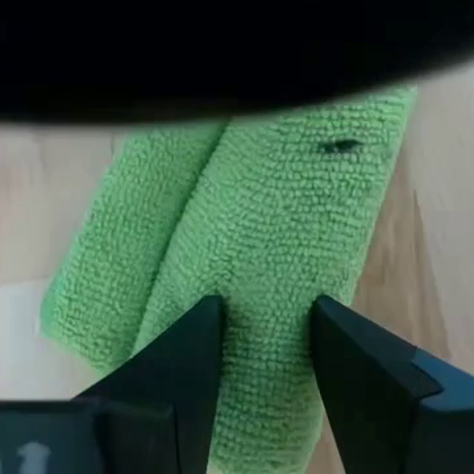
Q: Which way is the green cloth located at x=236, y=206 from the hand, and how far along each of the hand's axes? Answer in centimeters.
A: left 0.6 centimeters, up 2.5 centimeters, forward 1.3 centimeters
